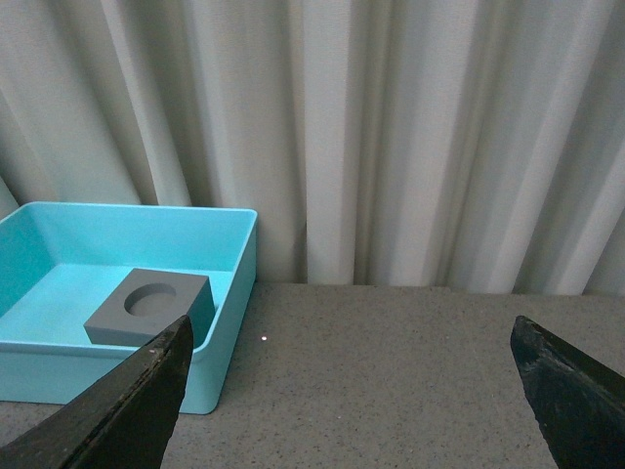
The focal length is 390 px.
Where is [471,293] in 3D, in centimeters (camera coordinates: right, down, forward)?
(21.8, 7.5, 53.5)

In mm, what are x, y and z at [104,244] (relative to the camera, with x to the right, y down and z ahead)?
(-299, 8, 552)

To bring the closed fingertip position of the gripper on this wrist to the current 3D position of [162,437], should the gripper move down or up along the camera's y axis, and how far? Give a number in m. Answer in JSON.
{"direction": "down", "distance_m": 0.021}

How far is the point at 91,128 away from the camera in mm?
452

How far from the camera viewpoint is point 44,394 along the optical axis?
0.37 metres

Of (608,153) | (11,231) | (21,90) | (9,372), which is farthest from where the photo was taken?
(11,231)

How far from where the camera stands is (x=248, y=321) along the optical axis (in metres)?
0.48

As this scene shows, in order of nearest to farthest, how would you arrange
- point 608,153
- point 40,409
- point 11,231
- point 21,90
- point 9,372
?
point 9,372, point 40,409, point 21,90, point 608,153, point 11,231

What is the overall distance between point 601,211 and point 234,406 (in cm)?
48.1

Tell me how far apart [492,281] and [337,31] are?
386mm

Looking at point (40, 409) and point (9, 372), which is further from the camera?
point (40, 409)

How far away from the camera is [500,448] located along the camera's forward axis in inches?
13.71

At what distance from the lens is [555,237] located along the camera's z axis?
1.762ft

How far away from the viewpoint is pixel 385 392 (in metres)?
0.40

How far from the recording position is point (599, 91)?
436mm

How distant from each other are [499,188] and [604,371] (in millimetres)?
458

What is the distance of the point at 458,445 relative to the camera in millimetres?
352

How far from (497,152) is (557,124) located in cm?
7.5

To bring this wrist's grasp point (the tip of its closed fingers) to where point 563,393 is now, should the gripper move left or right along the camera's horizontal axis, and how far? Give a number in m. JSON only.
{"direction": "right", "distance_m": 0.044}

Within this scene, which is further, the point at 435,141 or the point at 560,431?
the point at 435,141

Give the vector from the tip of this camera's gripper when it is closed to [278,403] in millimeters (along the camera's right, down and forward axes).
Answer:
(-43, 142, 288)

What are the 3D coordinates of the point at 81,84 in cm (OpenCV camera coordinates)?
(-25.8, -17.2, 42.9)

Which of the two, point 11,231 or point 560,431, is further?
point 11,231

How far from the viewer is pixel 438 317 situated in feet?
1.62

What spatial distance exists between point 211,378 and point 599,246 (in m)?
0.50

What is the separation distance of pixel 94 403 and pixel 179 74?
1.513 ft

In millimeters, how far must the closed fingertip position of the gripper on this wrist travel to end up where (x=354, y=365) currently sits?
350
